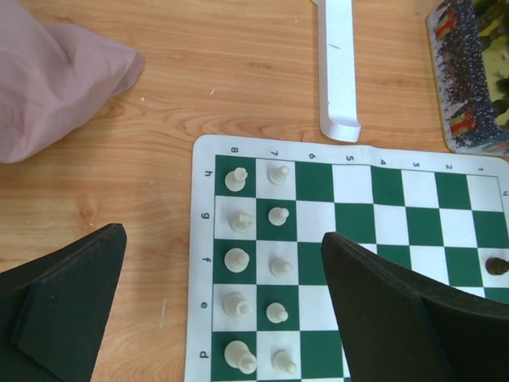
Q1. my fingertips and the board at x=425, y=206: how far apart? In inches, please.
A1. 10.5 in.

